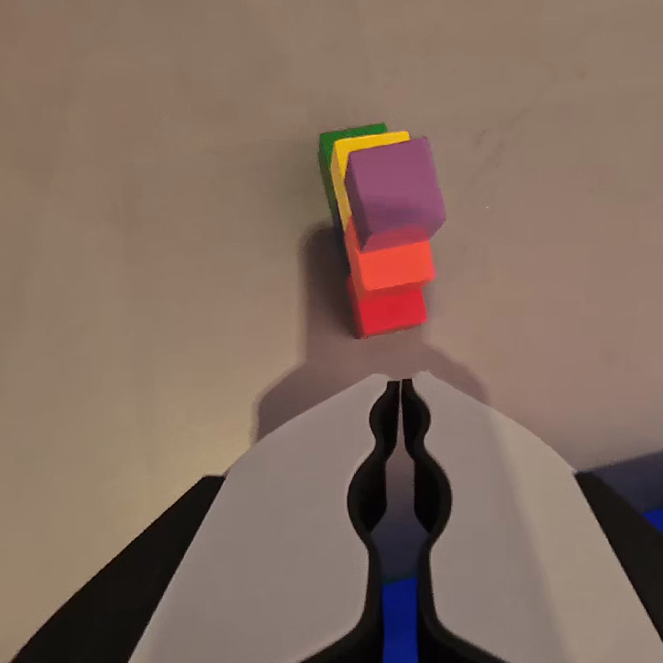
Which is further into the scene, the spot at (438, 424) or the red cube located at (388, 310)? red cube located at (388, 310)
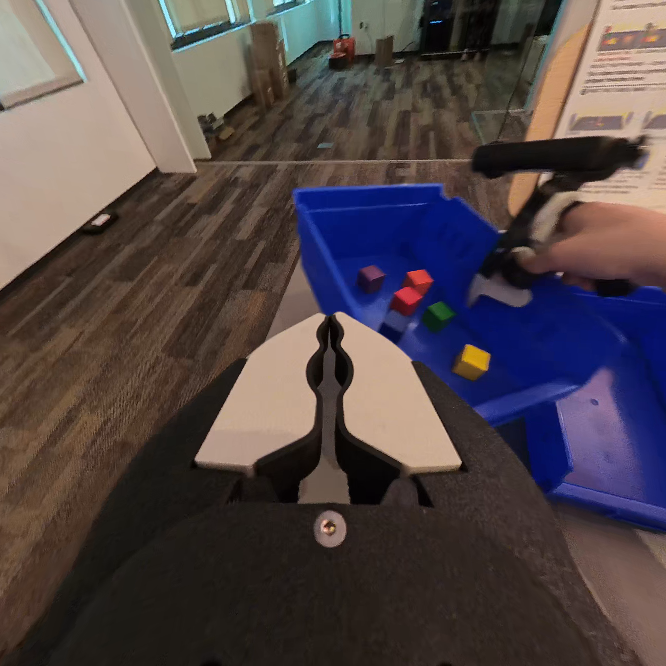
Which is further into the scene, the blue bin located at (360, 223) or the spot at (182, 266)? spot at (182, 266)
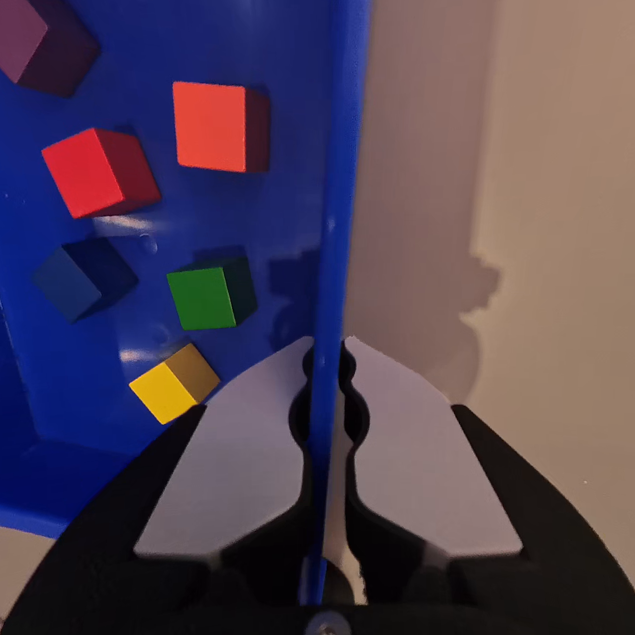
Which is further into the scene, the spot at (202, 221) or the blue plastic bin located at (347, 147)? spot at (202, 221)
